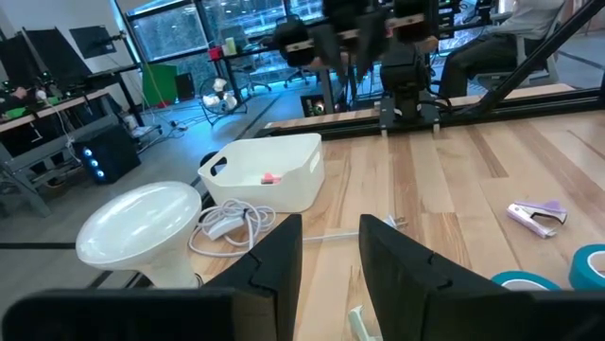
> Gripper should approach the white lamp near <133, 237>. Up or down in the image?
down
> The white lamp near <133, 237> is where the white plug near <232, 223> has to end up. Which way does it move, left or right?
left
> Is the gripper's fingertip position past the white lamp near <133, 237> after moving 20 cm forward?
yes
> Is the white lamp near <133, 237> a place that the white plug near <232, 223> reaches by moving closer to the camera or farther from the camera?
closer
